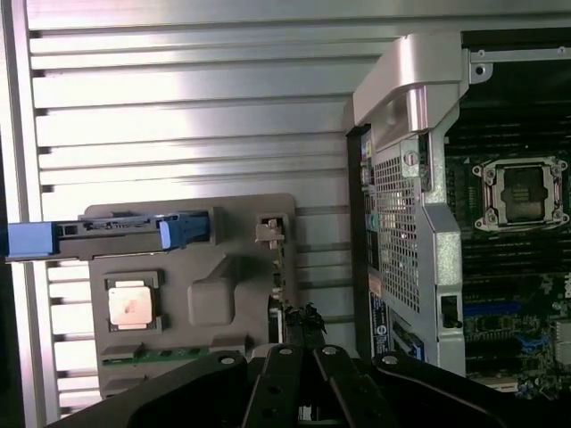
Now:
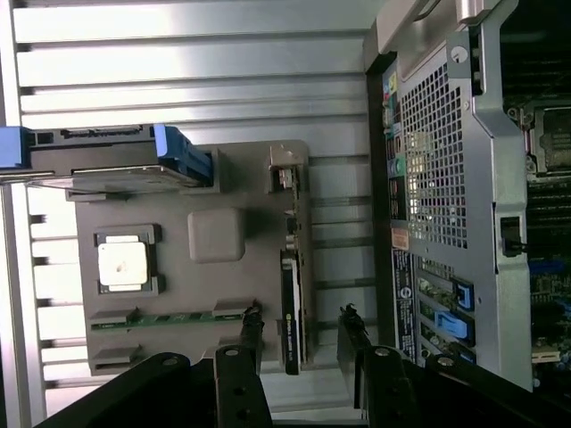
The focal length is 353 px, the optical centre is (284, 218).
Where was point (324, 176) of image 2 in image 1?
[310, 224]
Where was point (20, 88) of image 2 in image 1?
[38, 148]
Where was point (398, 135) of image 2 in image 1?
[372, 195]
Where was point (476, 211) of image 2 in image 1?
[425, 286]
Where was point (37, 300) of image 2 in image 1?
[53, 335]
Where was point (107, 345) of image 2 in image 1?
[116, 376]
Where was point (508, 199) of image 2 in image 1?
[447, 281]
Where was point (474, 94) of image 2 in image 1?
[423, 191]
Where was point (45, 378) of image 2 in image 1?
[61, 404]
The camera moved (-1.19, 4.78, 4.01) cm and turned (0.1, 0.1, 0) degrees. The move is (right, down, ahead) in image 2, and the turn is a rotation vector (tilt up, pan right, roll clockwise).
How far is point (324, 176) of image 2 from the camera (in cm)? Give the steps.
In image 1: (310, 224)
Lens distortion: small
Corrected for the turn = (310, 224) rotated by (-0.1, -0.1, 0) degrees = (309, 225)
Parallax in y = 225 − 176 = 49 px
Pixels from centre = 225 − 218 = 7 px
Depth = (focal length × move down − pixels from centre × move ahead) / parallax = (353 × 4.78 − 7 × 4.01) / 49 = (1687.34 − 28.07) / 49 = 1659.27 / 49 = 33.9 cm
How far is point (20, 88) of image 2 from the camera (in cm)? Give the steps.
In image 1: (38, 148)
Lens distortion: small
Corrected for the turn = (38, 148) rotated by (-0.1, -0.1, 0) degrees = (37, 149)
Parallax in y = 149 − 88 = 61 px
Pixels from centre = 149 − 218 = -69 px
Depth = (focal length × move down − pixels from centre × move ahead) / parallax = (353 × 4.78 − (-69) × 4.01) / 61 = (1687.34 − (-276.69)) / 61 = 1964.03 / 61 = 32.2 cm
